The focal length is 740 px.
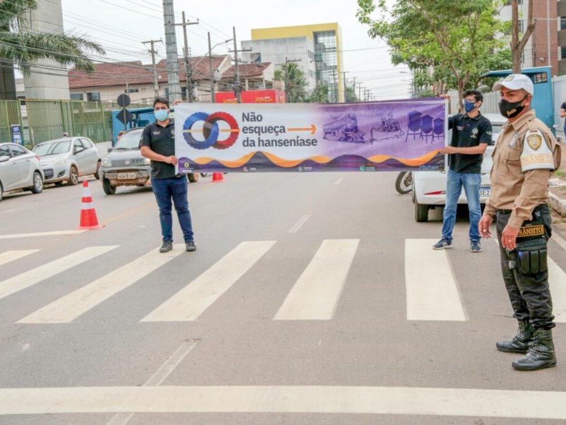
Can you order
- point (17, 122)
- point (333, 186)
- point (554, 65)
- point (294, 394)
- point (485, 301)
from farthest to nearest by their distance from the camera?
1. point (554, 65)
2. point (17, 122)
3. point (333, 186)
4. point (485, 301)
5. point (294, 394)

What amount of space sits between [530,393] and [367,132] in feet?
18.7

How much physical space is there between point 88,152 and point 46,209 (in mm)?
10511

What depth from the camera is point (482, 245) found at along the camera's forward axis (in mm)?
9812

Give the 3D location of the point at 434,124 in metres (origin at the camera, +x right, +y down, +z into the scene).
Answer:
(1.97, -1.15, 9.59)

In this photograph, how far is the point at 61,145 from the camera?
26395 millimetres

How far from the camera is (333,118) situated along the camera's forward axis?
991cm

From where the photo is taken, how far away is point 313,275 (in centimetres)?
828

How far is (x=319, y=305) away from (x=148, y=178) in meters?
13.6

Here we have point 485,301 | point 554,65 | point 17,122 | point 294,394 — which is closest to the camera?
point 294,394

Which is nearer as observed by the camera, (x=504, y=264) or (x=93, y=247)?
(x=504, y=264)

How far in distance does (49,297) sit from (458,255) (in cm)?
485

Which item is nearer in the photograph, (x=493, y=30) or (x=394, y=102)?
(x=394, y=102)

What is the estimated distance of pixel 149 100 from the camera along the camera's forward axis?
7573 centimetres

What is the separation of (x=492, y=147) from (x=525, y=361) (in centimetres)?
698

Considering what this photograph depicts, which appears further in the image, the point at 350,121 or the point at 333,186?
the point at 333,186

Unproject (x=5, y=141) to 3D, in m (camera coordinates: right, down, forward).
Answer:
(-11.99, -3.07, 32.13)

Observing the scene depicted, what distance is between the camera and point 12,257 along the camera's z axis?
10446 millimetres

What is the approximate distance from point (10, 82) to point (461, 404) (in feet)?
151

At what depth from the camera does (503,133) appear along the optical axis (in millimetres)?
5235

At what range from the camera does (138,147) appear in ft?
66.4

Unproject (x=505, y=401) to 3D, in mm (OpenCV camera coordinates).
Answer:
(1345, 1138, 4453)

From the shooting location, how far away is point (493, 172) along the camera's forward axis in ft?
17.7
